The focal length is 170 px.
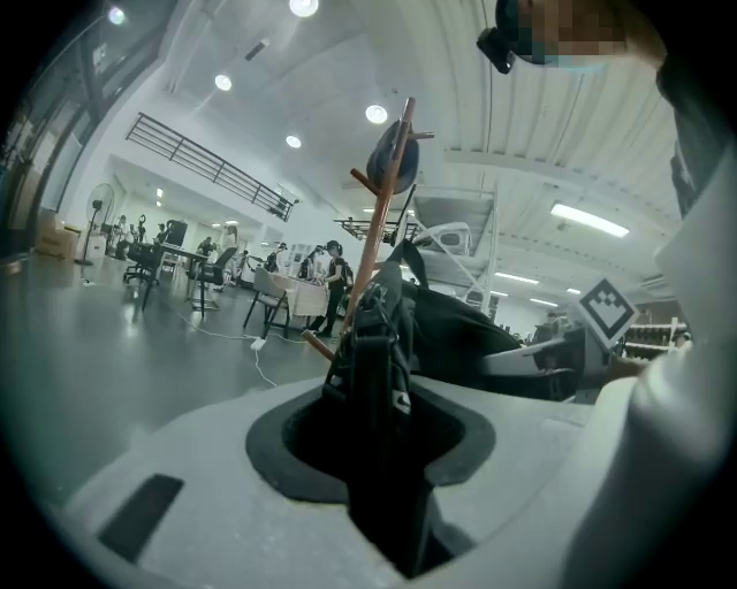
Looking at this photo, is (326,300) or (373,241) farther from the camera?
(326,300)

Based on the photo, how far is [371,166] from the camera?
0.360m

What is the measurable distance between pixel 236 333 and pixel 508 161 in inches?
141.09

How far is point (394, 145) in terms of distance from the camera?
1.192 feet

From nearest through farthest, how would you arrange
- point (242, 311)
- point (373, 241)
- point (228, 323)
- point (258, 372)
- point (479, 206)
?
point (373, 241), point (479, 206), point (258, 372), point (228, 323), point (242, 311)

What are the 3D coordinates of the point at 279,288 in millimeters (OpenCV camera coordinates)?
(-1003, -31, 1811)

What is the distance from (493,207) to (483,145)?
1233mm

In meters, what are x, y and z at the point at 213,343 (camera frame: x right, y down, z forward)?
(-1.482, 0.502, 1.290)

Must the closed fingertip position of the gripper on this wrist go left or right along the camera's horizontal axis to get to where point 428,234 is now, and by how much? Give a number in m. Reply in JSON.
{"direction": "right", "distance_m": 0.371}

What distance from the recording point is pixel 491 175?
5.564 feet

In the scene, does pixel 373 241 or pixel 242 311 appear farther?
pixel 242 311

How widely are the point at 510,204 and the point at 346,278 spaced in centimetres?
283.2

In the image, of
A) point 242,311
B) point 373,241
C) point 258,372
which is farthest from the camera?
point 242,311

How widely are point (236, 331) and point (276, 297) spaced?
651 mm

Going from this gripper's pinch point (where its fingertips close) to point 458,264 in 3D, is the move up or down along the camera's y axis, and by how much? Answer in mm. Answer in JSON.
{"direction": "up", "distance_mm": 208}

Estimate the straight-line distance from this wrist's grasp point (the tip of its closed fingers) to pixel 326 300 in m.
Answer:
2.535

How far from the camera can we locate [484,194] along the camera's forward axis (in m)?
0.925

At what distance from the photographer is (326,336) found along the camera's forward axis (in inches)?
105.40

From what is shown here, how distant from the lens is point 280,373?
1.272 meters

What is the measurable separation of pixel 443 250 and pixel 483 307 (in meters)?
0.401

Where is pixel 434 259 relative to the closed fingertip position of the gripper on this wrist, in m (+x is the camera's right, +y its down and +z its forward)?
(0.438, -0.269, 1.019)

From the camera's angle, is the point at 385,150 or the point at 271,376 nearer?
the point at 385,150

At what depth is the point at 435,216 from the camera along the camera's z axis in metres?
1.334

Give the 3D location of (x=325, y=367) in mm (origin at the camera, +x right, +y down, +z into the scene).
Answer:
(-440, 773, 1632)

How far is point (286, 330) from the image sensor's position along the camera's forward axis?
6.809 ft

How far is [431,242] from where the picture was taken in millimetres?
1059

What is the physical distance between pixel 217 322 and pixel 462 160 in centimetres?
348.6
